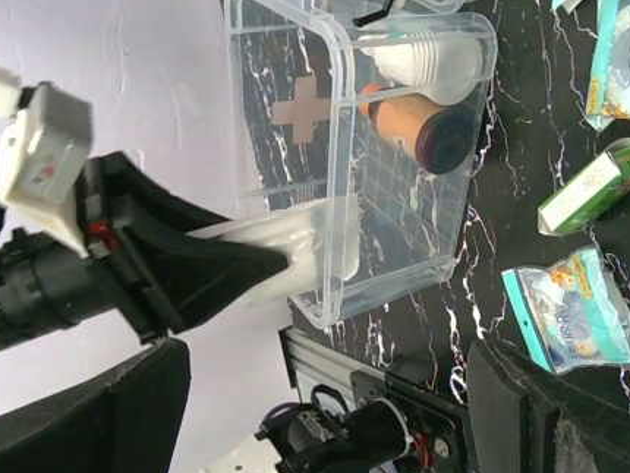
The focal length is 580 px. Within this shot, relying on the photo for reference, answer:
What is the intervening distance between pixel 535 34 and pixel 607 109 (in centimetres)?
7.9

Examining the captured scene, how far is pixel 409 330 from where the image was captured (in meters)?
0.546

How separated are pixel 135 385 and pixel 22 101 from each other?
0.208 metres

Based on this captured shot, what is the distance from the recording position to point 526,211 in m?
0.375

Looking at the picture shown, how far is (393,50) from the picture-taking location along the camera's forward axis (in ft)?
1.099

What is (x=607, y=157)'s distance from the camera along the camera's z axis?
27.5 cm

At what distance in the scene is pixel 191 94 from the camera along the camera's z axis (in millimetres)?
793

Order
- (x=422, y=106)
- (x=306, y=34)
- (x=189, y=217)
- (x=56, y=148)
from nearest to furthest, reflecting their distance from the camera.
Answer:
1. (x=56, y=148)
2. (x=189, y=217)
3. (x=422, y=106)
4. (x=306, y=34)

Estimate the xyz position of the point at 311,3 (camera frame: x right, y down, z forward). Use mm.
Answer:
(-1, -131, 336)

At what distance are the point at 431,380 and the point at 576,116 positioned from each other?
29.4 cm

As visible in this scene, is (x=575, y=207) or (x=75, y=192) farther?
(x=75, y=192)

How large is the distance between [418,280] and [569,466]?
369mm

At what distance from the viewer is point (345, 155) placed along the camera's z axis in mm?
338

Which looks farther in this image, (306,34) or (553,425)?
(306,34)

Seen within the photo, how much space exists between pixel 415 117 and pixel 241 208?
0.623 feet

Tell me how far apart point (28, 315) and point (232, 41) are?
23.8cm

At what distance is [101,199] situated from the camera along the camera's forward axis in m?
0.315

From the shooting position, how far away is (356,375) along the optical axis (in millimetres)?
669

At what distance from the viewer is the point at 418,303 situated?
0.518 metres

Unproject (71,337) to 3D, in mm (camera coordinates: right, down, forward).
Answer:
(-305, 128, 737)

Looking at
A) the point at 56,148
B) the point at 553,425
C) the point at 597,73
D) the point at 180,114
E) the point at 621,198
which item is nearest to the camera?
the point at 553,425

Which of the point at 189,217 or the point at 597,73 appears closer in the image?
the point at 597,73

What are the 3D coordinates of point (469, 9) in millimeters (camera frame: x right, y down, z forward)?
(101, -148, 380)
